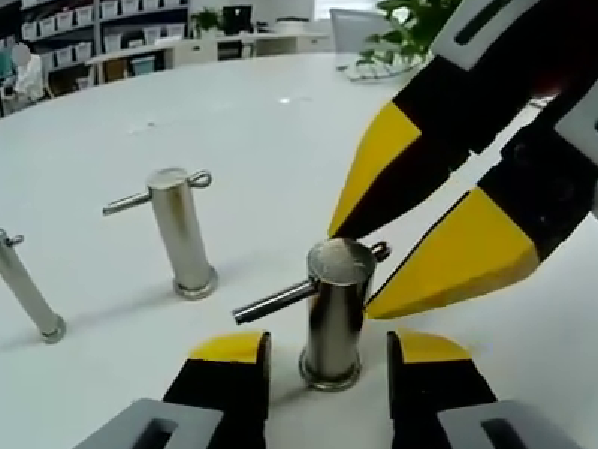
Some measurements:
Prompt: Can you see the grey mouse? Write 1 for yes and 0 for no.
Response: 0

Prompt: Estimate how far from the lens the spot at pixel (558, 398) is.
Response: I'd estimate 0.09 meters.

